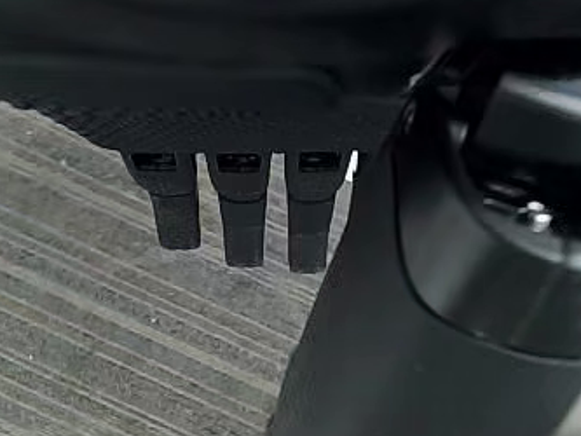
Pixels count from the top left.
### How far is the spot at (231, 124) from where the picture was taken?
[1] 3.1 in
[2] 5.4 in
1

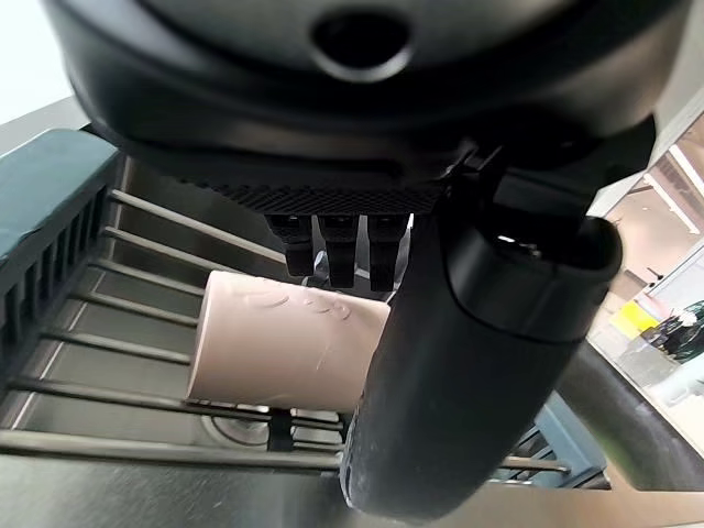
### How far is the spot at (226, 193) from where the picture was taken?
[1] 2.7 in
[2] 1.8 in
1

